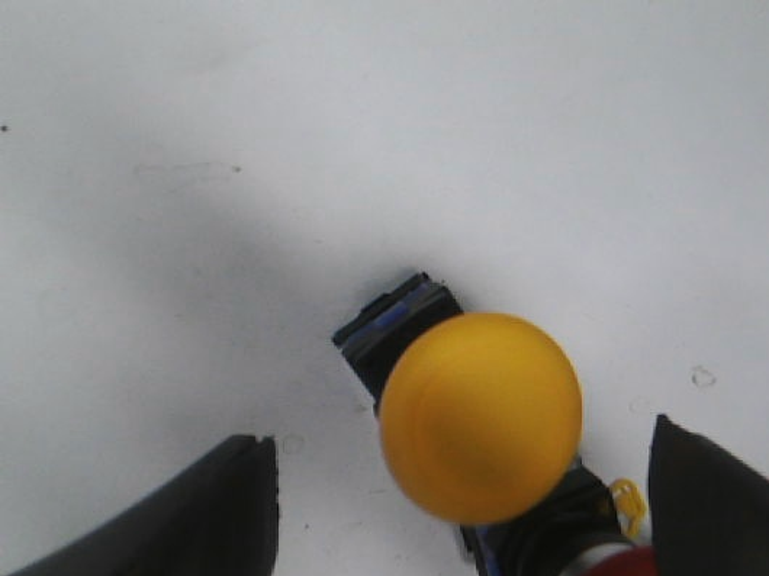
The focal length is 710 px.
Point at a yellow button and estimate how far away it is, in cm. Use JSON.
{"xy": [482, 412], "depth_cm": 12.8}
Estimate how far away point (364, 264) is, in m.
0.20
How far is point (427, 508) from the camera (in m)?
0.13
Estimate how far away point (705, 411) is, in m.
0.23
